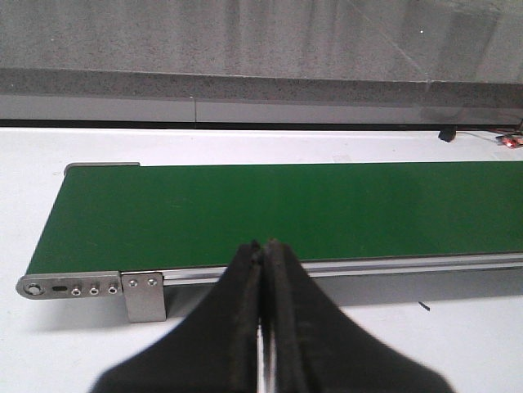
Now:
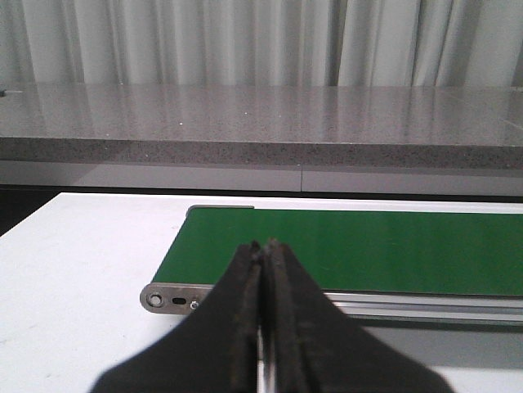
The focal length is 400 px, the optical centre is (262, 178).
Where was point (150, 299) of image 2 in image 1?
[28, 289]
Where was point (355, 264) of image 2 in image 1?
[236, 233]
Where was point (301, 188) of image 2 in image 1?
[196, 119]
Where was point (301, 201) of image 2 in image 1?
[196, 133]
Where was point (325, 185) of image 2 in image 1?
[220, 116]
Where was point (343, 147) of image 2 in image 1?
[237, 80]
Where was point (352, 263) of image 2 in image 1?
[233, 231]
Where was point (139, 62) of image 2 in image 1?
out of view
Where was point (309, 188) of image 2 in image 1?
[203, 119]
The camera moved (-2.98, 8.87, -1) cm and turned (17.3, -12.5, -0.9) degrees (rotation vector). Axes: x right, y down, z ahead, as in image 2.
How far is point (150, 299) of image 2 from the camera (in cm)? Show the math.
Same point in image 1: (28, 289)
Lens distortion: small
Without the rotation = (28, 289) rotated by (-17.3, 12.5, 0.9) degrees = (109, 412)
Shift in y = 412 - 299 = 113 px
Pixels from centre = 412 - 178 = 234 px
Depth = (focal length * move down - pixels from centre * move ahead) / shift = (400 * 8.87 - 234 * (-1)) / 113 = (3548 - (-234)) / 113 = 3782 / 113 = 33.5 cm
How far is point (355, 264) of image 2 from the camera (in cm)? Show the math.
Same point in image 1: (236, 233)
Lens distortion: small
Without the rotation = (236, 233) rotated by (-17.3, 12.5, 0.9) degrees = (324, 368)
Shift in y = 368 - 264 = 104 px
Pixels from centre = 368 - 178 = 190 px
Depth = (focal length * move down - pixels from centre * move ahead) / shift = (400 * 8.87 - 190 * (-1)) / 104 = (3548 - (-190)) / 104 = 3738 / 104 = 35.9 cm
